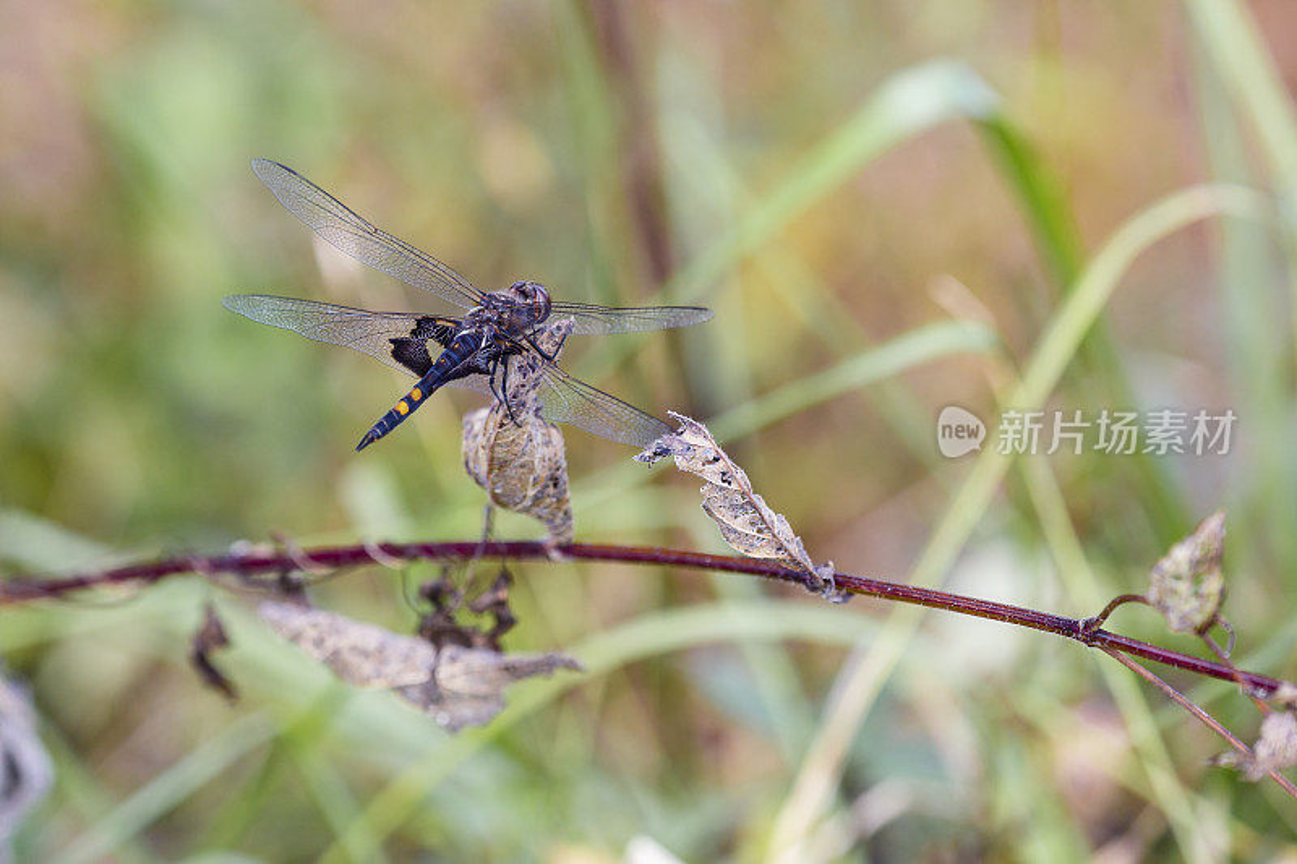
The maximum extent of the dragonfly is roughly 0.095 m.
The longest side of the dry plant husk at (410, 665) is approximately 0.055 m.
